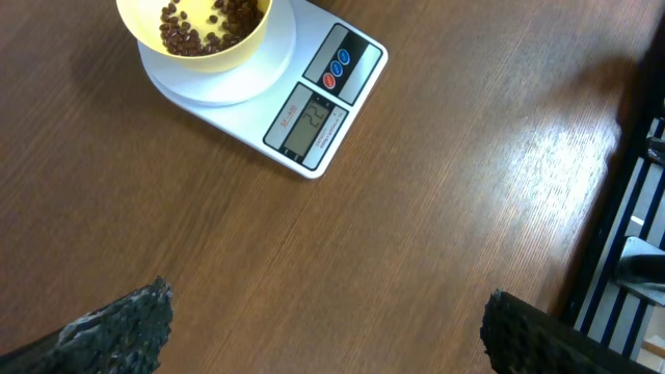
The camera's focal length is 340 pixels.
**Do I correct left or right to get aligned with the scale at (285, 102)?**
Confirmed: left.

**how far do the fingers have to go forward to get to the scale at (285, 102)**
That'd be 9.6 inches.

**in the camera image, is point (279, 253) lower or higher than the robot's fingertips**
In the camera image, point (279, 253) appears higher than the robot's fingertips.

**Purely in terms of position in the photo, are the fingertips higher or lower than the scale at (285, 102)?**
In the photo, the fingertips appear lower than the scale at (285, 102).

